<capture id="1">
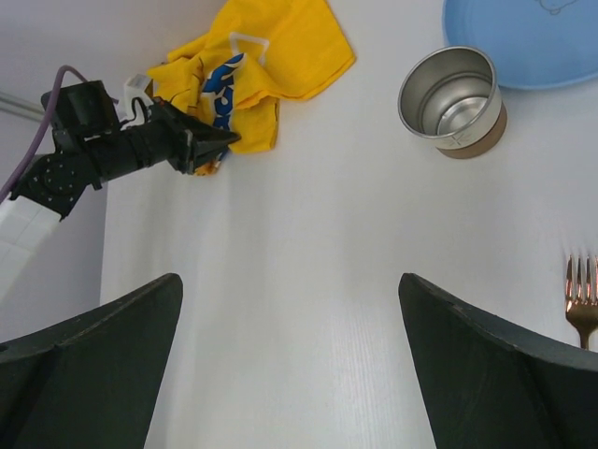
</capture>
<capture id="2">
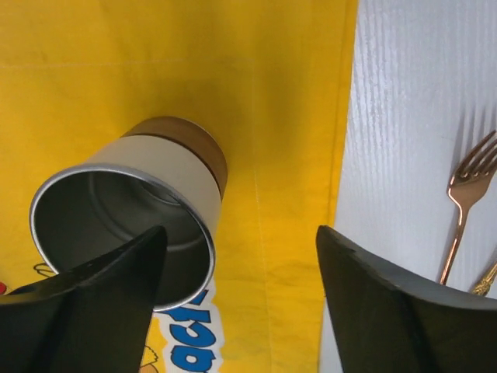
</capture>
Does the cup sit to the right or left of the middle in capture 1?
right
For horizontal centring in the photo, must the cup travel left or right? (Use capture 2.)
right
